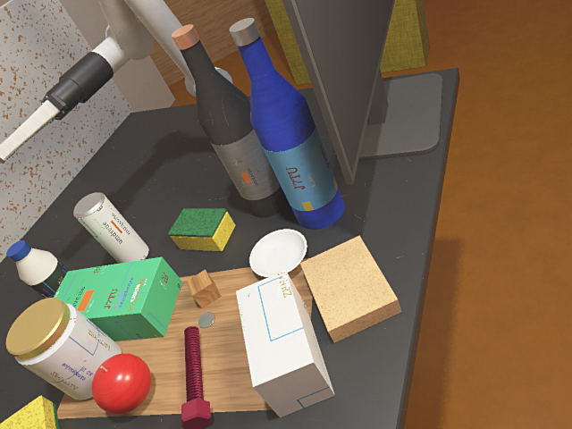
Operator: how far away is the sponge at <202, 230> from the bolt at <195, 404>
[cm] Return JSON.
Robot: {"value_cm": 27.2}
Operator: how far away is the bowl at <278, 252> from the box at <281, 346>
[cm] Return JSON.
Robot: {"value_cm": 21.5}
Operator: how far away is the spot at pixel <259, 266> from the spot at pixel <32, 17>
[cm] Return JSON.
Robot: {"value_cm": 78.2}
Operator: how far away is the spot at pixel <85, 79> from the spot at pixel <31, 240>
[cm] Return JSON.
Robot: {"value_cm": 41.5}
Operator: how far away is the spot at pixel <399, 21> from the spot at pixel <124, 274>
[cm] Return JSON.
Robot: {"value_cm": 193.5}
